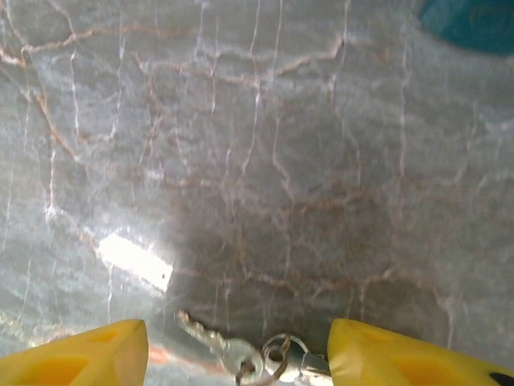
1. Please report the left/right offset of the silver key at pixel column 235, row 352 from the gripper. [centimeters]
left 0.1 cm
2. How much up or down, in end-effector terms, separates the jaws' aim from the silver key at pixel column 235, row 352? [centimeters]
down 1.1 cm
